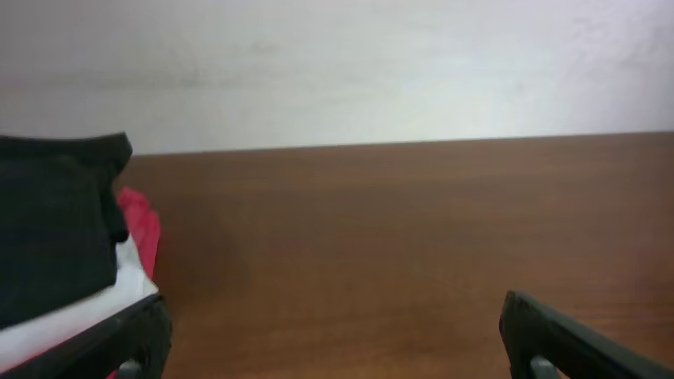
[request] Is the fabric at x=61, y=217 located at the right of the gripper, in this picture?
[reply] no
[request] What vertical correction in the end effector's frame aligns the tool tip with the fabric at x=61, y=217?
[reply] 3.9 centimeters down
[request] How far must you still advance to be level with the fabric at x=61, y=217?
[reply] 11.7 centimeters
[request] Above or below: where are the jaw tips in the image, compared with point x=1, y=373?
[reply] above
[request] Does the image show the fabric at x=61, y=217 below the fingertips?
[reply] no
